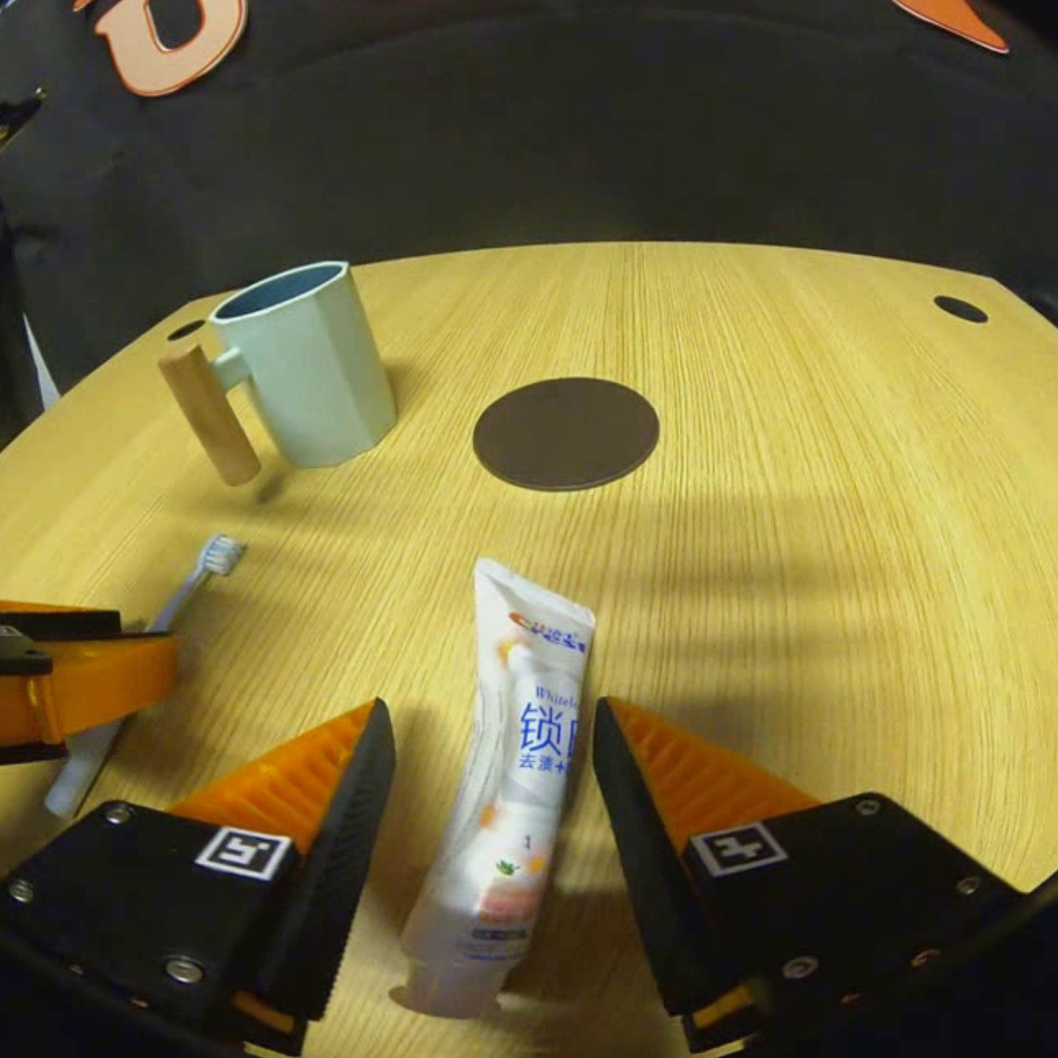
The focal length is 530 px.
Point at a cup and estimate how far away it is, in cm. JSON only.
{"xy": [293, 322], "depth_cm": 21.1}
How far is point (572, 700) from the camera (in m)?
0.133
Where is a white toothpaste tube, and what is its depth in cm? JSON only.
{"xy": [505, 774], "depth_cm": 11.5}
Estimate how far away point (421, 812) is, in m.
0.132
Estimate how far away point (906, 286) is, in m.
0.319
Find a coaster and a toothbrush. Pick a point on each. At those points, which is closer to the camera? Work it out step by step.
Coaster: pixel (564, 434), depth ~ 25.3 cm
Toothbrush: pixel (89, 741), depth ~ 14.9 cm
Depths: 14.9 < 25.3
Closer: toothbrush
